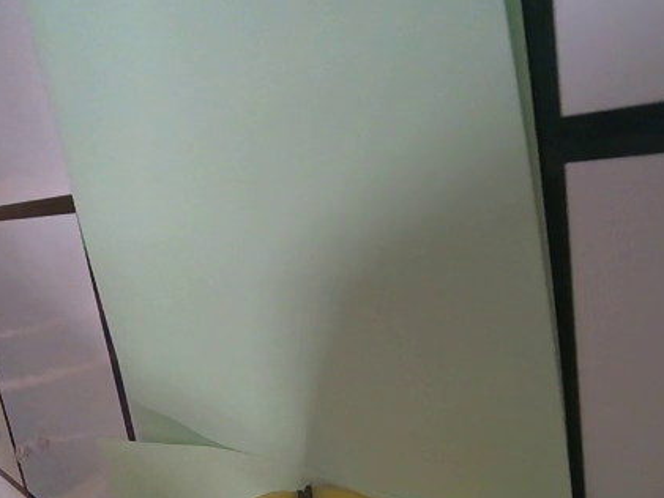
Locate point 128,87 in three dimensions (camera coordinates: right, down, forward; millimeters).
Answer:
(-34, -27, 105)

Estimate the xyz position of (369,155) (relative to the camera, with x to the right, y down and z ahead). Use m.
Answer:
(0.004, -0.010, 0.071)

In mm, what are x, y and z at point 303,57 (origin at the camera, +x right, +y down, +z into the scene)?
(-3, -22, 75)

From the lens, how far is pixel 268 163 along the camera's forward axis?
8.3 centimetres

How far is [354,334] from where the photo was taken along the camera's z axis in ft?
0.259

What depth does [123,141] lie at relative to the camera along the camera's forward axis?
0.358 ft

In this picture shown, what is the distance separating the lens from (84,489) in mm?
167

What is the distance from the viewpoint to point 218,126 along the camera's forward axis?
90 mm

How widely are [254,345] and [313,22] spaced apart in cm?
4.7

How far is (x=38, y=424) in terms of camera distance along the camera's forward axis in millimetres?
183

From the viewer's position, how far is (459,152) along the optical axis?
64 mm

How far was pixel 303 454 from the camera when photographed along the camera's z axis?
0.092 meters

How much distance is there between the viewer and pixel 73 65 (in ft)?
0.380

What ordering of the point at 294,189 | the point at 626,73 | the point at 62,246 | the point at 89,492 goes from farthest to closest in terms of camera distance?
the point at 89,492
the point at 62,246
the point at 294,189
the point at 626,73

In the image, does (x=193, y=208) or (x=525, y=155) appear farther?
(x=193, y=208)

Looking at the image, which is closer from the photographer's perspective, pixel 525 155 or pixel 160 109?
pixel 525 155

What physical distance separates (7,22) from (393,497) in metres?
0.124

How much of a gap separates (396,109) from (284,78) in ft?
0.058

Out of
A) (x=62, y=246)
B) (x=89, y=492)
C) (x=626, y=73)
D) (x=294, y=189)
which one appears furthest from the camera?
(x=89, y=492)

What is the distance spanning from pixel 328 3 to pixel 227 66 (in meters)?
0.020

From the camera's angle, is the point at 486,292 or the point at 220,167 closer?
the point at 486,292

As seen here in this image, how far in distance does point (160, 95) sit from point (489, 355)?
0.065 m

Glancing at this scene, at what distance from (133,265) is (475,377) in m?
0.073
